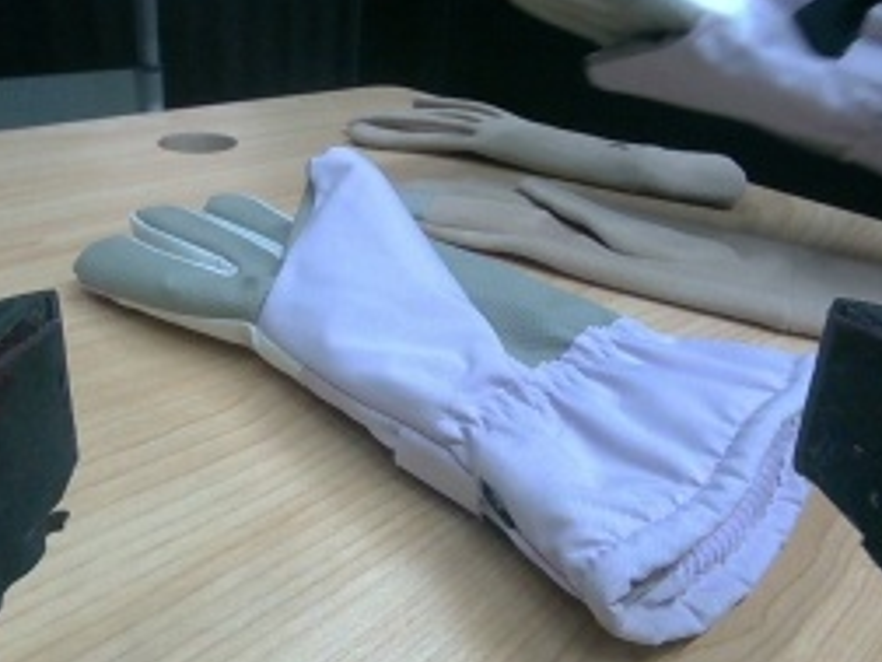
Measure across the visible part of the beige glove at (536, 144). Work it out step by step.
Physical span ≈ 23.1 cm
Edges: (375, 116), (744, 180)
Span in pixels = √((744 - 375)² + (180 - 116)²) = 375 px
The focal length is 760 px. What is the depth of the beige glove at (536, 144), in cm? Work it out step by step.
Depth = focal length · physical span / span in pixels = 760 · 23.1 / 375 = 46.8 cm
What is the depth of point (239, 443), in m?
0.21
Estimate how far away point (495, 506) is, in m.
0.17
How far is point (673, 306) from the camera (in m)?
0.32
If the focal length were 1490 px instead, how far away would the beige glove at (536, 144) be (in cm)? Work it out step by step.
Depth = focal length · physical span / span in pixels = 1490 · 23.1 / 375 = 91.8 cm
